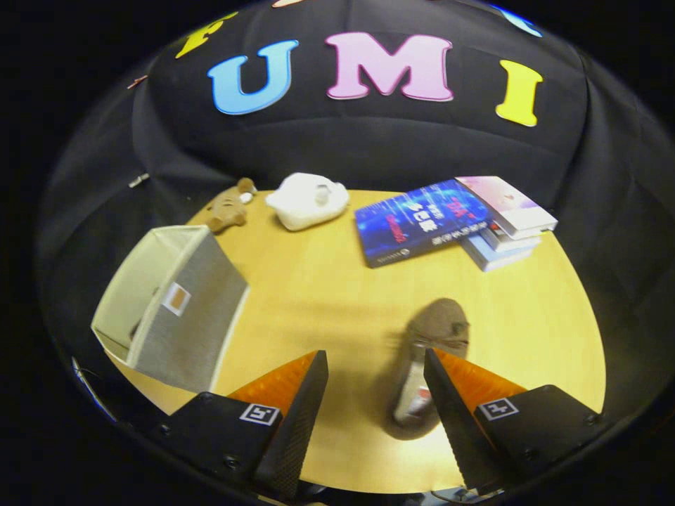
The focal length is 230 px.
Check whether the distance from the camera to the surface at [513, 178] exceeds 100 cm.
No.
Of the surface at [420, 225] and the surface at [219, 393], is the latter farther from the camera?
No.
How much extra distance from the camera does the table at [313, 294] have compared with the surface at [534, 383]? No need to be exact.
Around 22 cm deeper.
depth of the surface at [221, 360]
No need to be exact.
It's roughly 33 cm from the lens.
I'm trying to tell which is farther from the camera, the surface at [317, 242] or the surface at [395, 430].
Farther: the surface at [317, 242]
